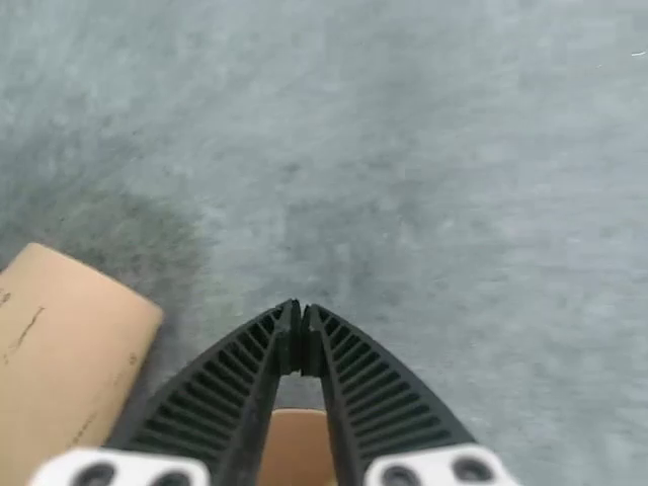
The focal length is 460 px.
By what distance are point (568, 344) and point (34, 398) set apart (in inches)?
10.35

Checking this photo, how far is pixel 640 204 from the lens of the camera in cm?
28.9

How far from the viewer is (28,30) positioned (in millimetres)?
216

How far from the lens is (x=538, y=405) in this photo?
252 millimetres

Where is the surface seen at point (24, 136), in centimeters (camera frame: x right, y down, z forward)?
(-13.4, -4.7, 21.1)

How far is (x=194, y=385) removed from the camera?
94mm

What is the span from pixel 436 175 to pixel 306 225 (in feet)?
0.263

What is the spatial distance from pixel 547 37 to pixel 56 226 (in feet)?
0.979

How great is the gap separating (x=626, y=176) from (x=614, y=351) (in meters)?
0.109

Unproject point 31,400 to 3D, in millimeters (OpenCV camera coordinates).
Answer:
(-86, 49, 139)

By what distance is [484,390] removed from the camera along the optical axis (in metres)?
0.244

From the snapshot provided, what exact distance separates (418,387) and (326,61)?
0.633ft

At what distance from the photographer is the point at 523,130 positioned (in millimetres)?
275

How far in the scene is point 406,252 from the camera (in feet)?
0.800

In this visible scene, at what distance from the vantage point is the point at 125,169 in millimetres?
215

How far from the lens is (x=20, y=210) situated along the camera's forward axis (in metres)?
0.206

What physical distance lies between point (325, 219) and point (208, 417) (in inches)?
6.04

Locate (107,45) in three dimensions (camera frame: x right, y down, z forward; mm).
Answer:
(-101, -93, 221)
